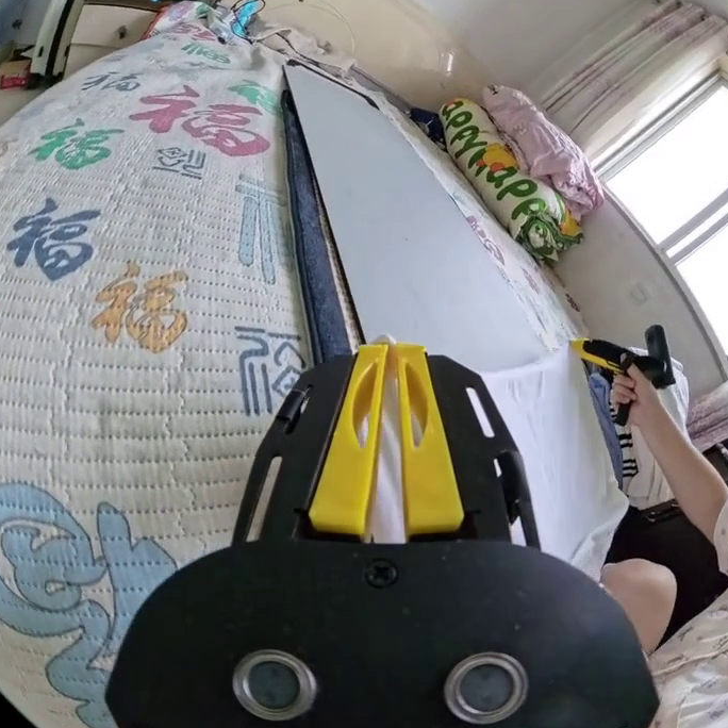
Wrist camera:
the spot at (287, 364) camera range ... 11.0 in.
distance from the spot at (536, 183) to the spot at (605, 234) ... 29.3 in.
foreground pick, the spot at (536, 183) vs the spot at (386, 222) ... The spot at (386, 222).
the spot at (605, 234) vs the spot at (307, 325) farther ... The spot at (605, 234).
distance from camera to the spot at (300, 153) ... 18.8 in.
Euclidean the spot at (307, 325)–the spot at (300, 153) ... 15.7 in.
sensor-to-spot at (357, 98) distance ... 42.7 in.
